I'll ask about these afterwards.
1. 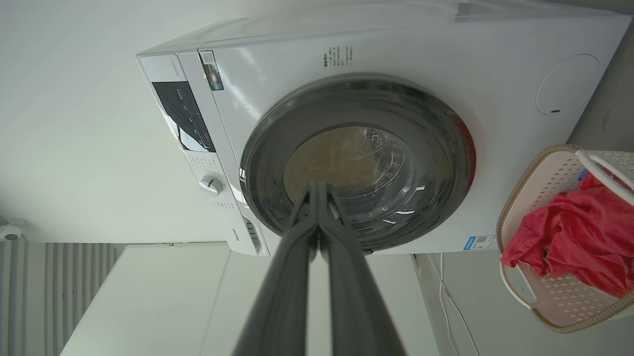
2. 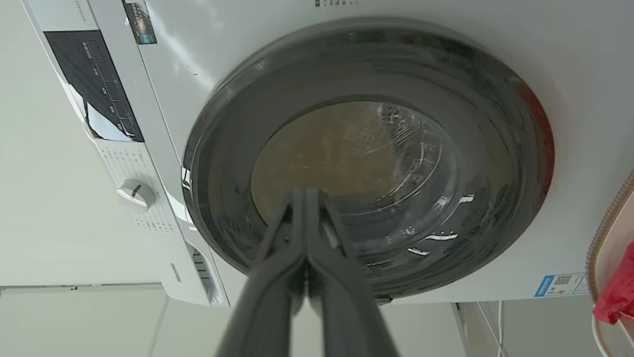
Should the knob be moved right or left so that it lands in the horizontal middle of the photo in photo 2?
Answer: right
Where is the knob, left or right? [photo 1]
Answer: left
